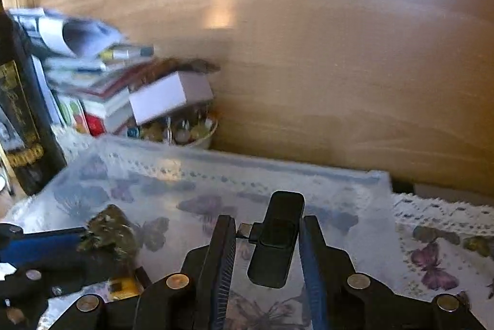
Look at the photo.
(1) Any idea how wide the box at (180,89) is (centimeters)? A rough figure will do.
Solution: 4 cm or so.
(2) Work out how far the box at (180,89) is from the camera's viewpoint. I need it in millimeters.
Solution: 292 mm.
